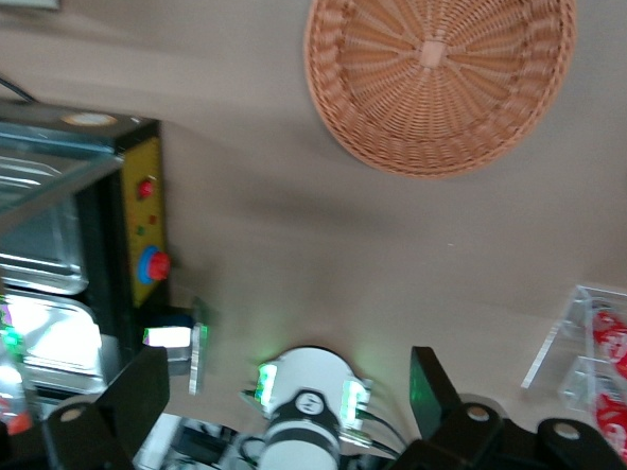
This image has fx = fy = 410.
sideways move needed to align with the round reddish-brown wicker basket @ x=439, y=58, in inches?
right 6 inches
Looking through the gripper camera, what's the vertical distance between the gripper's aim line and the round reddish-brown wicker basket, in inches?
up 7 inches
How far does the hand have to reach forward to get level with the round reddish-brown wicker basket, in inches?
14 inches
